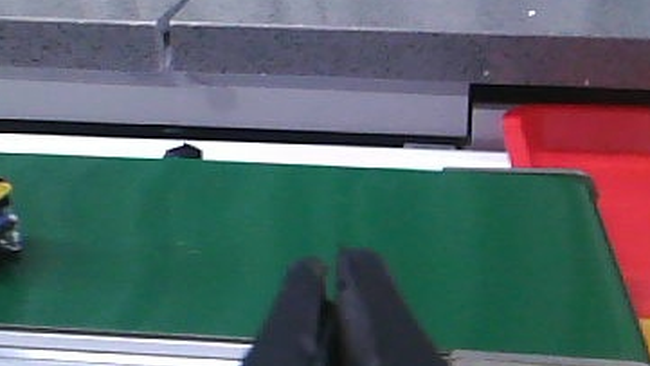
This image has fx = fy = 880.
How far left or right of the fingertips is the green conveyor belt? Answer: About 9 cm to the left, I think.
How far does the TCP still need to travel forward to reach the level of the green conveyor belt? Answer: Close to 26 cm.
